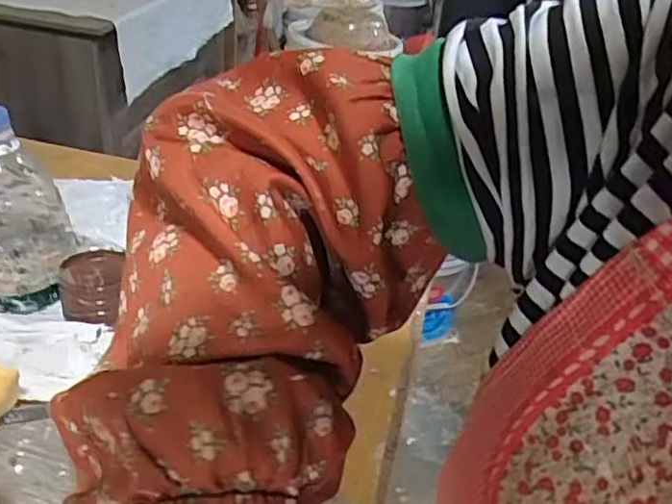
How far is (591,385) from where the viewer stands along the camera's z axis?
21.7 centimetres

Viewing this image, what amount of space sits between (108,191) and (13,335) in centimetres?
27.5

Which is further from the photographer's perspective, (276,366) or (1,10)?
(1,10)

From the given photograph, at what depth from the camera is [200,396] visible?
0.599 ft

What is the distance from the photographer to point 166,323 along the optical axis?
0.695 feet

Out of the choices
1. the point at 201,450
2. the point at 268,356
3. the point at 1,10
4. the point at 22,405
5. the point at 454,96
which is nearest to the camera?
the point at 201,450

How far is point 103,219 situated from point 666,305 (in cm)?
61.6

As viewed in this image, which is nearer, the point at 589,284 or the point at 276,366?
the point at 276,366

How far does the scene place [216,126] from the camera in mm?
237

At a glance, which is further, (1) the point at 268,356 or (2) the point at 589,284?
(2) the point at 589,284

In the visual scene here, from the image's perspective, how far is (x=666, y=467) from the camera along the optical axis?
7.40 inches

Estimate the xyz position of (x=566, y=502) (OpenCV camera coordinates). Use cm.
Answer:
(7.2, 7.9, 21.0)

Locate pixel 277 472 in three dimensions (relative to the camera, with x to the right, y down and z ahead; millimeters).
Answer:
(-17, 63, 188)

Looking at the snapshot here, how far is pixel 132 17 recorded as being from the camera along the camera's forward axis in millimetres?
1283

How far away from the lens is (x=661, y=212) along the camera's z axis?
211 mm

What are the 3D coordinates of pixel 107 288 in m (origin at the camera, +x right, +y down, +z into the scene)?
(-0.185, 0.029, 0.524)

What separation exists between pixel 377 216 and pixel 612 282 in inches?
3.14

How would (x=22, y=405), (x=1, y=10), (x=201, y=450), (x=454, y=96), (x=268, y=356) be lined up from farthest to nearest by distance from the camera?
(x=1, y=10) → (x=22, y=405) → (x=454, y=96) → (x=268, y=356) → (x=201, y=450)

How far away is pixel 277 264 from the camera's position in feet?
0.73

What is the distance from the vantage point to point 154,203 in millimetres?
249

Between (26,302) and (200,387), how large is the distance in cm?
44.3

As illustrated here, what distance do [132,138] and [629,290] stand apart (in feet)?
4.75

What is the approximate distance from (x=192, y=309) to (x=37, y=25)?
141.2cm
